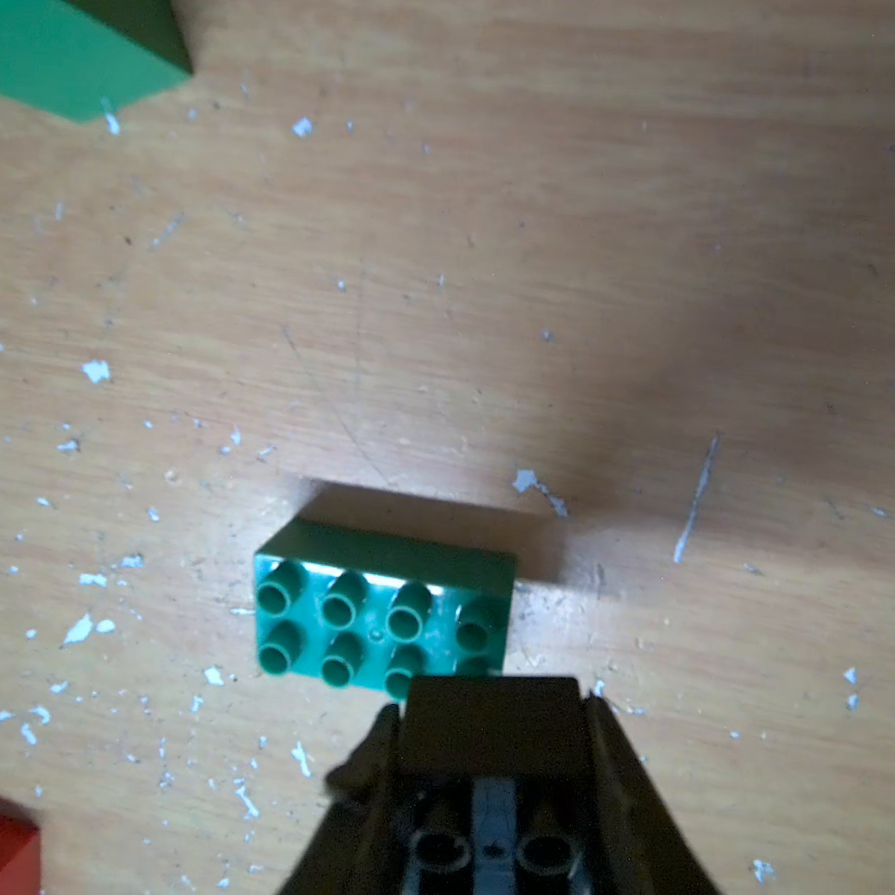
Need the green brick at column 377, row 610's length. 5.9 cm
